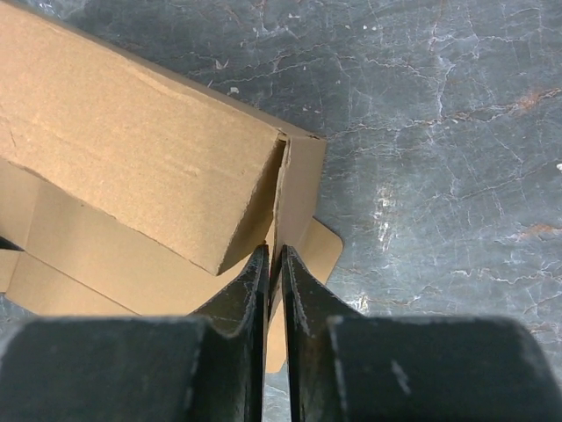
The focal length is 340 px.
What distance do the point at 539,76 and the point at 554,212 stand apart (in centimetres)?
10.4

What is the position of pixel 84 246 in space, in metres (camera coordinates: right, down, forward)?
(-0.200, 0.036, 0.351)

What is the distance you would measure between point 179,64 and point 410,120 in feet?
0.670

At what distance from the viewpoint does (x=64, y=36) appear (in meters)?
0.152

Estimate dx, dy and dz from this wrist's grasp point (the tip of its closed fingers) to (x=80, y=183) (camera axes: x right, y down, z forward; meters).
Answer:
(-0.089, -0.031, 0.007)

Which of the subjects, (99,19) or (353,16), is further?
(99,19)

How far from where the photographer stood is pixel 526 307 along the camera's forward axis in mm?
283

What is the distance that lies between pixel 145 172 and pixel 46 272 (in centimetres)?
30.4

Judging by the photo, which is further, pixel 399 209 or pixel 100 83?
pixel 399 209

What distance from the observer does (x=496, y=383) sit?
0.030 m

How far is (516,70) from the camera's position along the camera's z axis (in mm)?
253

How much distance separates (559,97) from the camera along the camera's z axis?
0.251 meters

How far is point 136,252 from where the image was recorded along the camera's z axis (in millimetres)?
337

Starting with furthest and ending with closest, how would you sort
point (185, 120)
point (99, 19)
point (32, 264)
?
point (32, 264)
point (99, 19)
point (185, 120)

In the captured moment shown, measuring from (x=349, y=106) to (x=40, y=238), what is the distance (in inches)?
13.46

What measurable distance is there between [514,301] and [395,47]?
0.755 ft

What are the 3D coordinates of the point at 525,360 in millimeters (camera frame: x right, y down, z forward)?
(23, 14, 32)

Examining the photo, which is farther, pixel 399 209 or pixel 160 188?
pixel 399 209

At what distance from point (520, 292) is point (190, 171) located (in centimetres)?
28.6

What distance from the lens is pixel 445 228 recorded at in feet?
0.933

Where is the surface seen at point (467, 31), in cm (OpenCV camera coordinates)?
(14.1, -13.5, 25.5)

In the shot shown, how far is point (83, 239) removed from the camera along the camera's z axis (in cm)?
34.9

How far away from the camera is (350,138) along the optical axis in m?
0.286

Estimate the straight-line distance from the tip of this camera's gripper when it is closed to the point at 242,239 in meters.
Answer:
0.017

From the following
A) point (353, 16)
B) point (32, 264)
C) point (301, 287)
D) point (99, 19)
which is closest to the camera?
point (301, 287)

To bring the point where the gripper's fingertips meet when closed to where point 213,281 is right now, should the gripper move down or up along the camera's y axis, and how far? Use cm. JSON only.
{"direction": "down", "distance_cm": 4.9}

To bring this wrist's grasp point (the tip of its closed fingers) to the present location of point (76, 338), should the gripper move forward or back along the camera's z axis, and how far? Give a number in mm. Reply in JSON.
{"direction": "back", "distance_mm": 116}
